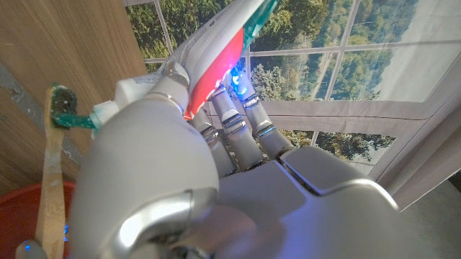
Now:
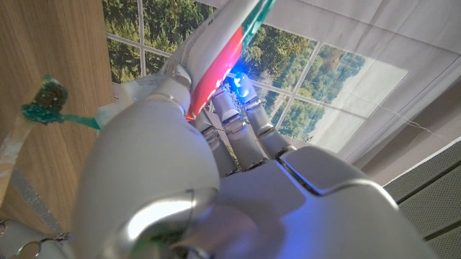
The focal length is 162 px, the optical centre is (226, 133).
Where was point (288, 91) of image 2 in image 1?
[334, 46]
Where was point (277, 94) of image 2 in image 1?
[321, 55]
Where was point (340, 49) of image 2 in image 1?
out of view
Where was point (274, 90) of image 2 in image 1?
[316, 51]
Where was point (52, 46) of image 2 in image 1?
[109, 84]
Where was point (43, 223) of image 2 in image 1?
hidden
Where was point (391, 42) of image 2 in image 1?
out of view
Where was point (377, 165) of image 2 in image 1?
out of view
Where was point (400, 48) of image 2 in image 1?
out of view
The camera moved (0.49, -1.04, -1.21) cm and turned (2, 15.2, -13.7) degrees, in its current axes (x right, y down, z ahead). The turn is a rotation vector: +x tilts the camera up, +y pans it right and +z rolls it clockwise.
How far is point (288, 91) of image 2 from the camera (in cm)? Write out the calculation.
Same point in image 1: (334, 46)
Lens distortion: small, but non-square pixels can throw off triangulation
Depth by eye ~ 40.4 cm
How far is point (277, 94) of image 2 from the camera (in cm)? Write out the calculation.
Same point in image 1: (321, 55)
Lens distortion: small, but non-square pixels can throw off triangulation
Depth by eye ~ 41.3 cm
